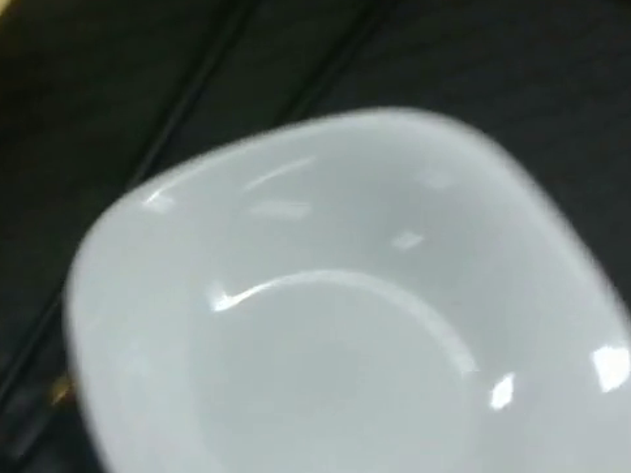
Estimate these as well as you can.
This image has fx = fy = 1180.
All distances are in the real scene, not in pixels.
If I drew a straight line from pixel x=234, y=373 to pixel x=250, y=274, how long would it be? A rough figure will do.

Around 3 cm.

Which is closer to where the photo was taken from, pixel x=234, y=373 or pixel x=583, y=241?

Pixel x=234, y=373 sits closer.

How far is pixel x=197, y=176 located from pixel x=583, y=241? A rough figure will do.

About 12 cm apart.

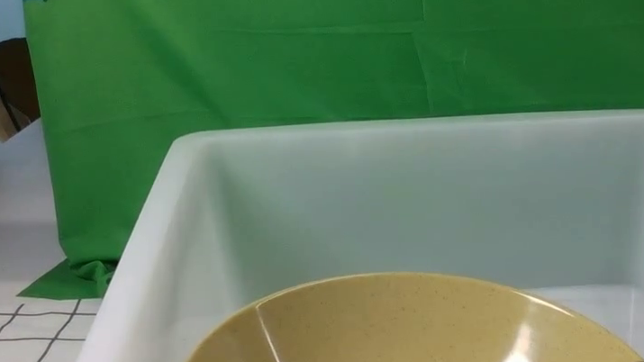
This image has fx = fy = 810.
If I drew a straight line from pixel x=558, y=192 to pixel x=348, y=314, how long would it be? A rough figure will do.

Around 28 cm.

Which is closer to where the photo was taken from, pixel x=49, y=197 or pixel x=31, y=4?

Pixel x=31, y=4 sits closer.

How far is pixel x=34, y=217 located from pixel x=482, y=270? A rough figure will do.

About 52 cm apart.

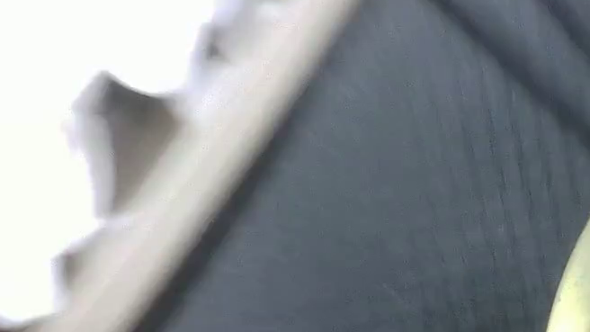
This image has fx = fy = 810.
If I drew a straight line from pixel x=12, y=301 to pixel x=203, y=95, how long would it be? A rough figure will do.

Around 10 cm.

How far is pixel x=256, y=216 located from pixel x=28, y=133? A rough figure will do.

About 9 cm apart.

